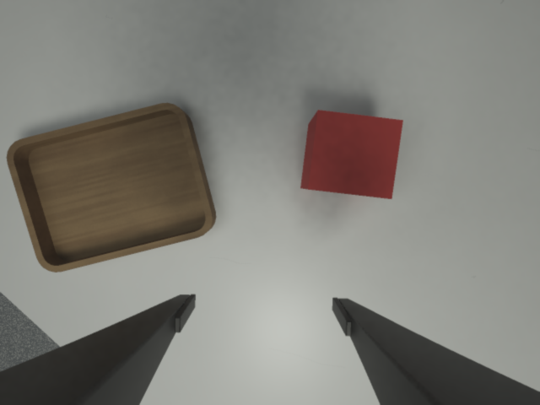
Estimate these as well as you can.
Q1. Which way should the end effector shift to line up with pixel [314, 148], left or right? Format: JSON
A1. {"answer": "right"}

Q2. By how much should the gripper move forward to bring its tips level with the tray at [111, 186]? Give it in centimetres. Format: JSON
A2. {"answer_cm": 5.2}

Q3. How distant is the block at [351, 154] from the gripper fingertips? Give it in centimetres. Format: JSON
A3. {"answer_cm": 8.8}

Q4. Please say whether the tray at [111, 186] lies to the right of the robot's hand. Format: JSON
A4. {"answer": false}

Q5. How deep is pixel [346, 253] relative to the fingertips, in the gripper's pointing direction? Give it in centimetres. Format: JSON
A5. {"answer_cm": 5.5}

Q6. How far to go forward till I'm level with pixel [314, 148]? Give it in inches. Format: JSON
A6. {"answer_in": 0.7}

